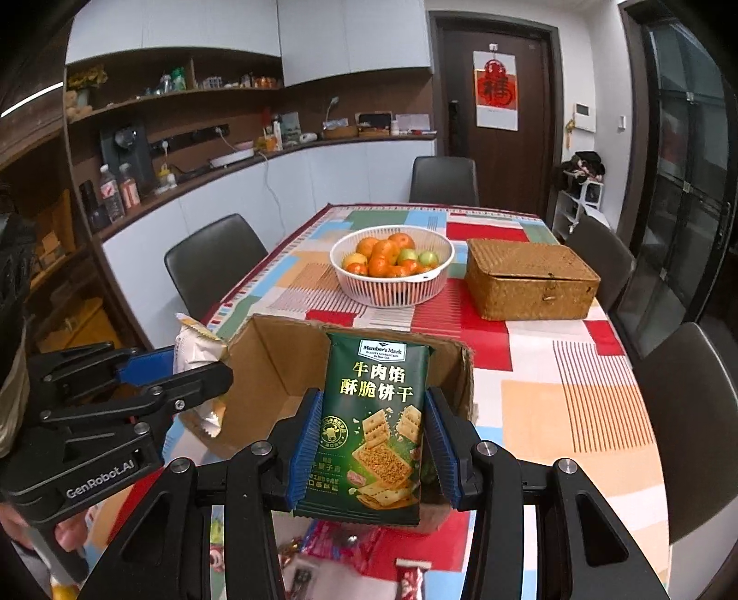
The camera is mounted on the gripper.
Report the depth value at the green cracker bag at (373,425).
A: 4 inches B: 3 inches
A
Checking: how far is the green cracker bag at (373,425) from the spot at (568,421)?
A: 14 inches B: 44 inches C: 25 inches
A
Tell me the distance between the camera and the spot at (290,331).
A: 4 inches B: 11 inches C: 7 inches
B
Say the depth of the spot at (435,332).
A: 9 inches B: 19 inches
B
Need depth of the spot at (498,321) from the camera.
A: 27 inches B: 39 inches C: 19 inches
C
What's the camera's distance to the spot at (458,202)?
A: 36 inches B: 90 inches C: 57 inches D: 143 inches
C
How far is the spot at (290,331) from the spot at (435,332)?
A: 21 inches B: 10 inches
B
